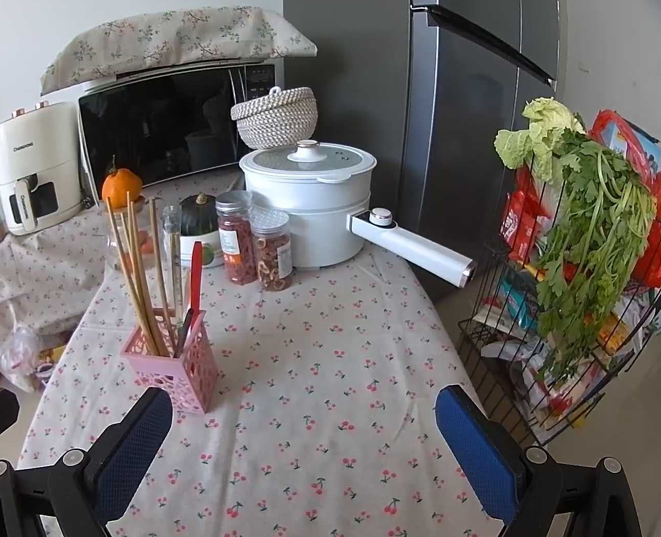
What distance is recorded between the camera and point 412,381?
368 millimetres

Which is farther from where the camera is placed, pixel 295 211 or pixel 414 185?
pixel 414 185

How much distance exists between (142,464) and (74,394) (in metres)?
0.382

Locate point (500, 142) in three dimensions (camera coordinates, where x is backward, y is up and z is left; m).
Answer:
(-0.362, 0.175, -0.231)

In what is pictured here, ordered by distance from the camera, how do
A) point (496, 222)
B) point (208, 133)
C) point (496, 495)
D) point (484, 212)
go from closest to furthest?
1. point (496, 495)
2. point (208, 133)
3. point (484, 212)
4. point (496, 222)

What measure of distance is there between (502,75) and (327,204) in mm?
653

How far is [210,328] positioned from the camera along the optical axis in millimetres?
430

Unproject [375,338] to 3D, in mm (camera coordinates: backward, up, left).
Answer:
(-431, -96, -63)

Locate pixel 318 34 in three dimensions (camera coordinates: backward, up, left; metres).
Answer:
(-0.716, 0.663, 0.019)

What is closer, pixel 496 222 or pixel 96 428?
pixel 96 428

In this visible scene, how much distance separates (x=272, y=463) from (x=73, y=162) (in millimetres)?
758

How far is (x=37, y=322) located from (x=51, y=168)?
36.9 cm

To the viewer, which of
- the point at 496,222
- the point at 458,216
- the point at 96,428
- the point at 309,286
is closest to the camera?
the point at 96,428

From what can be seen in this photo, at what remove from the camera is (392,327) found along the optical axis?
1.474 ft

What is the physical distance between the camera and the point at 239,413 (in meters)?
0.320

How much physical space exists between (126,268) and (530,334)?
1.836 feet

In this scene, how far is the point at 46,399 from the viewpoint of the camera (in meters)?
0.280

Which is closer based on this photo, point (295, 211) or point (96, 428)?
point (96, 428)

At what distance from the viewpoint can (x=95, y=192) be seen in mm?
530

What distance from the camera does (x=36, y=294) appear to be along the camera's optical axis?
20.38 inches

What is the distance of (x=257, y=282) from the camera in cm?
52.7

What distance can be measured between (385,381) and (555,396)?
0.280 metres

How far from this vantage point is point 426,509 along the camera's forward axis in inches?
8.97
